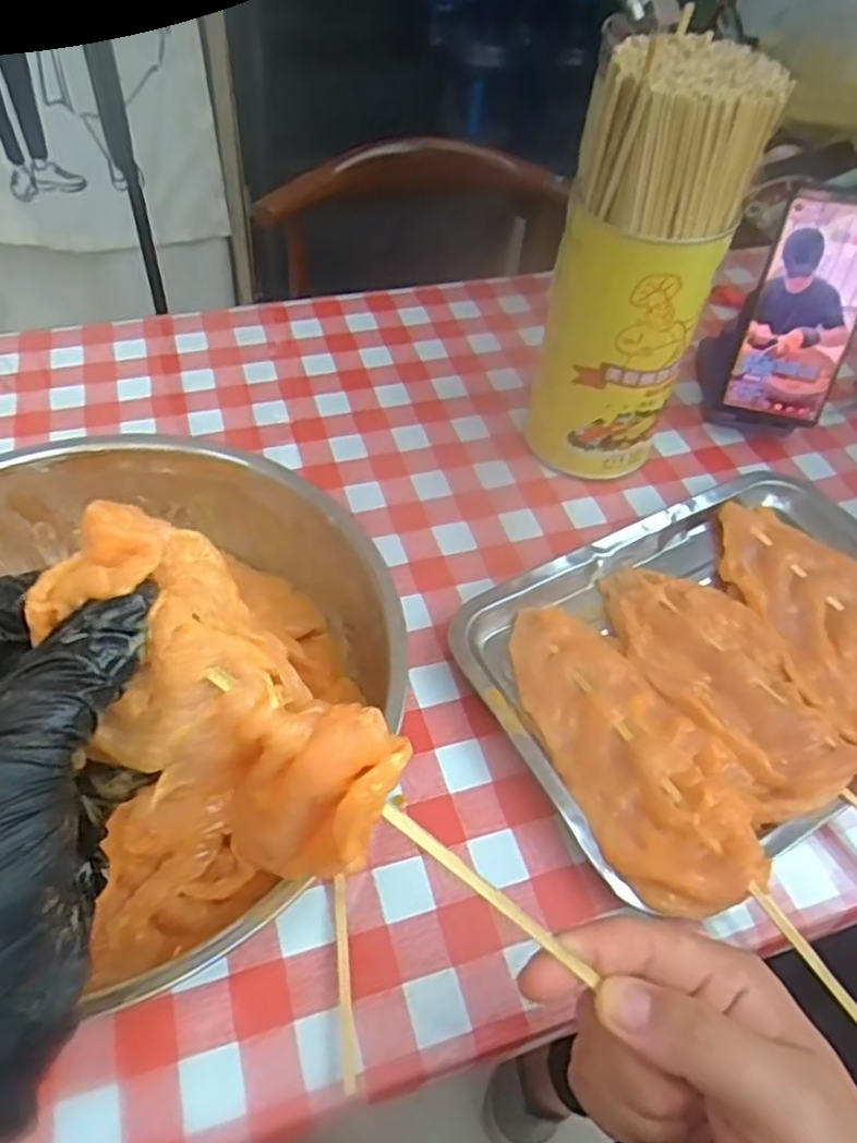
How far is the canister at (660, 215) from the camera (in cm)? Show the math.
Opposite edges: (711, 36), (544, 463)
Physical span ≈ 30.2 cm
Span in the image = √((711 - 544)² + (463 - 36)²) = 458 px
Focal length ≈ 740 px
Distance = focal length × physical span / span in the image = 740 × 30.2 / 458 = 48.8 cm
